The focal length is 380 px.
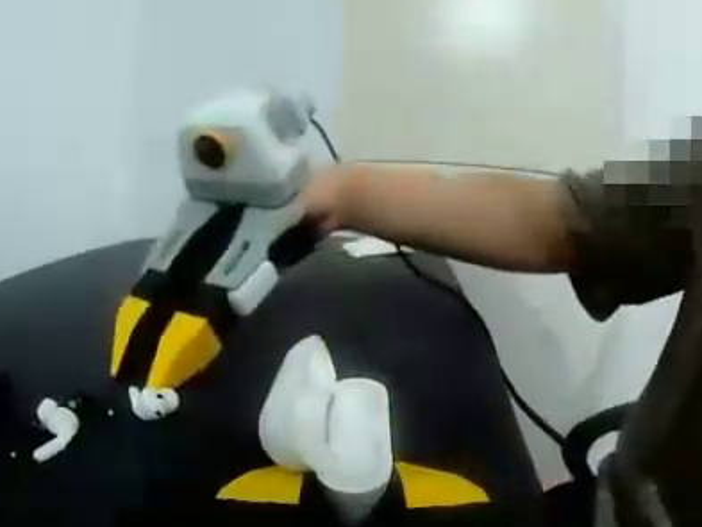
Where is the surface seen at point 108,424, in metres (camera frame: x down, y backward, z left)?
(0.074, -0.141, 0.117)

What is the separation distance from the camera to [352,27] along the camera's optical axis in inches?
25.44

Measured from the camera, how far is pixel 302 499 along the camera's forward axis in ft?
0.268

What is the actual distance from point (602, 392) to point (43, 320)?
105.9 cm

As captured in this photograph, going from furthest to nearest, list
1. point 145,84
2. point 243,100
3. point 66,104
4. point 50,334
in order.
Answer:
point 145,84, point 66,104, point 50,334, point 243,100

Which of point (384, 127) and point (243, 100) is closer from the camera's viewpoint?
point (243, 100)

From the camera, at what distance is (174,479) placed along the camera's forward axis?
115mm

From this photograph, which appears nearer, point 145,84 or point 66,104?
point 66,104

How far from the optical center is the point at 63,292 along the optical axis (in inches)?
14.08

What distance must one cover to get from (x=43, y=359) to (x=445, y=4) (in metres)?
0.819

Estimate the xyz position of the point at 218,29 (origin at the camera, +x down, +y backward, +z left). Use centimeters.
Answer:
(-51.2, -67.2, 28.4)

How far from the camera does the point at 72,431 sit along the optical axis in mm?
125

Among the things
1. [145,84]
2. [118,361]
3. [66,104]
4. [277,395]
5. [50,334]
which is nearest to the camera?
[277,395]

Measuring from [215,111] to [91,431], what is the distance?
18.0cm

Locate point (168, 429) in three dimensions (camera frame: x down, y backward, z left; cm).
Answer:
(7.4, -14.5, 8.3)

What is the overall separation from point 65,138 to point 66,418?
685mm

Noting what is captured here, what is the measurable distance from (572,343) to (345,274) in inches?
23.94

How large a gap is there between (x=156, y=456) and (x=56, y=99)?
2.406ft

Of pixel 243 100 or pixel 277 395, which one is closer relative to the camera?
pixel 277 395

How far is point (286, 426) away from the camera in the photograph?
0.309ft

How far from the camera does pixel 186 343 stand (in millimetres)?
170

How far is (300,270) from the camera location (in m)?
0.452

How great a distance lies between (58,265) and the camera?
1.726 feet
